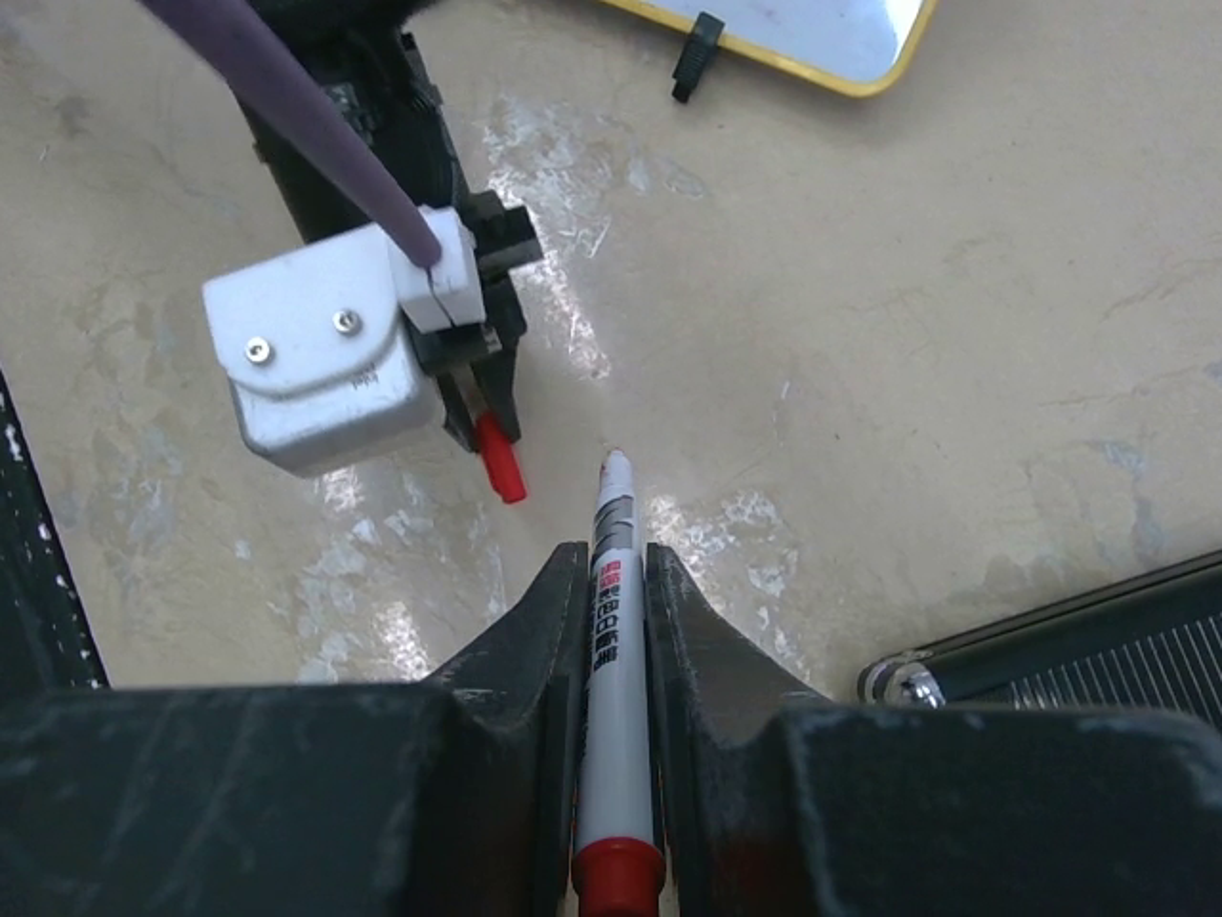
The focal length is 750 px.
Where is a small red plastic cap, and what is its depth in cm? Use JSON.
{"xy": [503, 469], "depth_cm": 32.1}
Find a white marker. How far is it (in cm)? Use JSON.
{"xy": [617, 864], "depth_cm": 8.1}
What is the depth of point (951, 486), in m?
0.342
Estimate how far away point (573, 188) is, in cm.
36.6
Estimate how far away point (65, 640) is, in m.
0.315
